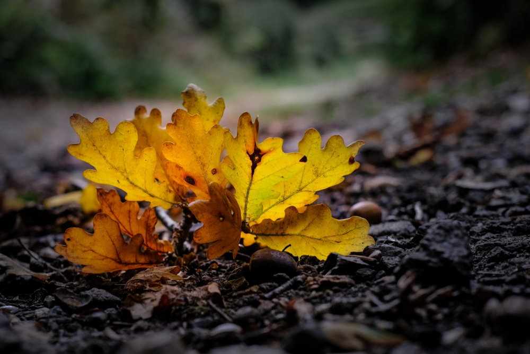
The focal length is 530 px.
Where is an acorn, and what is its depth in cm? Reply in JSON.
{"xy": [271, 265], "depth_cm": 25.1}
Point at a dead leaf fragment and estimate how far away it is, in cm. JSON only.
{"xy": [314, 232], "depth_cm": 25.6}
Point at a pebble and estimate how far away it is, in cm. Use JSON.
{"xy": [440, 255], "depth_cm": 22.2}
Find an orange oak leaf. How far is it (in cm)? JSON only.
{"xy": [120, 161], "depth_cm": 26.1}
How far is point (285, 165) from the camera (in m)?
0.25
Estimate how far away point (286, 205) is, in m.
0.27
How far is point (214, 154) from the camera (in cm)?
26.1
